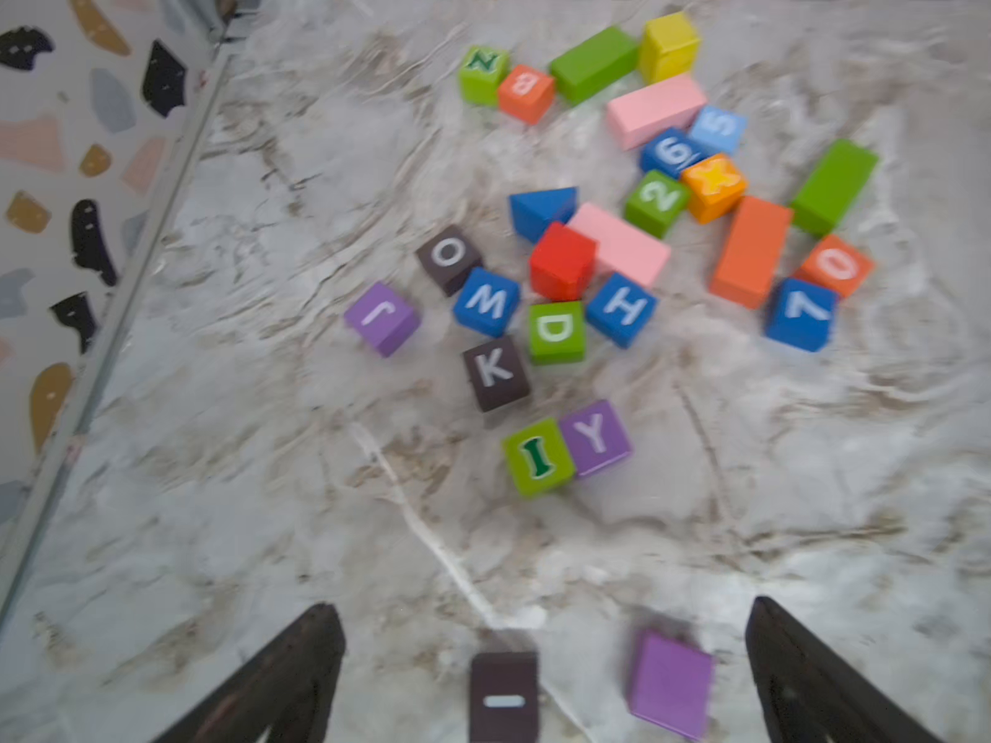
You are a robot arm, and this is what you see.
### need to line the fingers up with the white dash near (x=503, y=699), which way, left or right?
left

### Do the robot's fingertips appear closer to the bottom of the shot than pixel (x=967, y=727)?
no

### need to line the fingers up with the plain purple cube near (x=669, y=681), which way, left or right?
right

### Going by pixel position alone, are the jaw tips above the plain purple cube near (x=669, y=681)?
yes

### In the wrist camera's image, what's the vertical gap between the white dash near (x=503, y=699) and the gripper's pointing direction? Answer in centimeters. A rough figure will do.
down: 10

